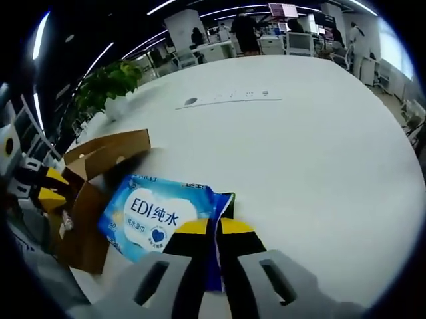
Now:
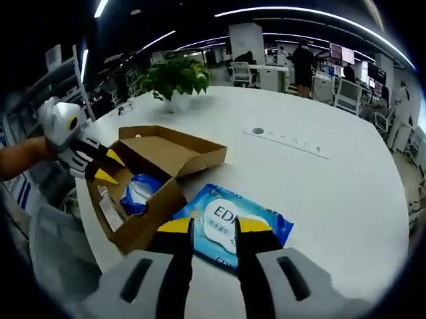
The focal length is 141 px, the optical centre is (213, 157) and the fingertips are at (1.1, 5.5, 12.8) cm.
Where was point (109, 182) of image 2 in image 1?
[55, 200]
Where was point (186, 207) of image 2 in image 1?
[106, 209]
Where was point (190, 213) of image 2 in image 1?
[112, 216]
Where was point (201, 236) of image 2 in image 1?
[124, 239]
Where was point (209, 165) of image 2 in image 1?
[128, 155]
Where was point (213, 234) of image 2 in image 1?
[132, 235]
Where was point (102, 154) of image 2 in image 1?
[42, 176]
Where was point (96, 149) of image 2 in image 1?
[36, 171]
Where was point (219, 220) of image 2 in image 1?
[136, 216]
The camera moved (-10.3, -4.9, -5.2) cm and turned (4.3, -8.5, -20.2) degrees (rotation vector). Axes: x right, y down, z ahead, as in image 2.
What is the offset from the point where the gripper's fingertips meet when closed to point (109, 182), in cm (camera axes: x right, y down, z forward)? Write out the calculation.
In image 1: (55, 200)
Lens distortion: too large to triangulate
Depth ≈ 19.0 cm
Right of the camera ≈ -17.9 cm
Down from the camera ≈ 4.4 cm
Offset = (right, down, depth) - fingertips = (-17.9, 4.4, 19.0) - (1.1, 5.5, 12.8) = (-19.0, -1.1, 6.2) cm
Between the fingers? no
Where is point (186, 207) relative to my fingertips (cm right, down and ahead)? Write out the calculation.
In image 1: (106, 209)
Lens distortion: too large to triangulate
Depth ≈ 21.9 cm
Right of the camera ≈ -4.4 cm
Down from the camera ≈ 8.3 cm
Offset = (right, down, depth) - fingertips = (-4.4, 8.3, 21.9) - (1.1, 5.5, 12.8) = (-5.5, 2.8, 9.1) cm
Between the fingers? no
